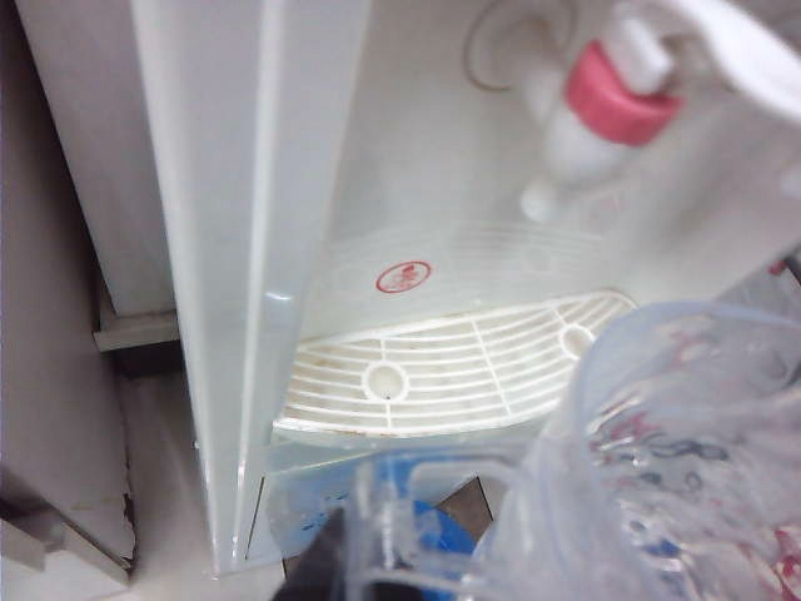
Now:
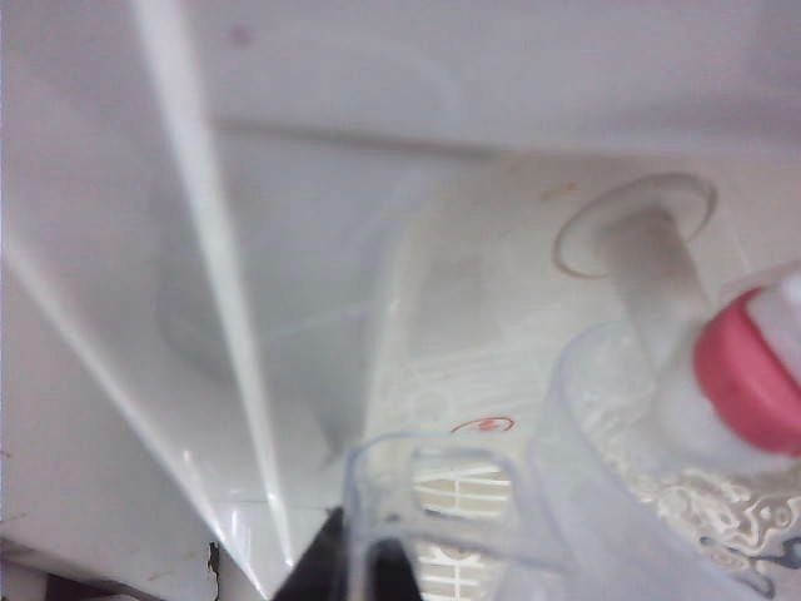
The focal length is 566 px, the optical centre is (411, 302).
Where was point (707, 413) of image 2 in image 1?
[579, 121]
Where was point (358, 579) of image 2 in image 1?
on the gripper
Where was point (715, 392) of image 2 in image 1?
[583, 102]
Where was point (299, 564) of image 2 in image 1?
on the gripper
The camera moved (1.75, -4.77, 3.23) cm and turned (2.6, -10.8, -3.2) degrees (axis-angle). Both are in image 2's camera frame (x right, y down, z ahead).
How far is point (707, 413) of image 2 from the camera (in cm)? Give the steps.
In image 1: (579, 121)
Lens distortion: small
Corrected for the turn = (579, 121) rotated by (-2.6, 10.8, 3.2) degrees = (710, 149)
Parallax in y = 149 - 413 = -264 px
Pixels from centre = 149 - 302 = -153 px
Depth = (focal length * move down - pixels from centre * move ahead) / parallax = (566 * (-4.77) - (-153) * 3.23) / (-264) = (-2699.82 - (-494.19)) / (-264) = -2205.63 / (-264) = 8.4 cm
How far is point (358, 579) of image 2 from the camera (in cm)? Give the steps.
In image 1: it moves with the camera, so can't triangulate
Depth ~ 7.6 cm
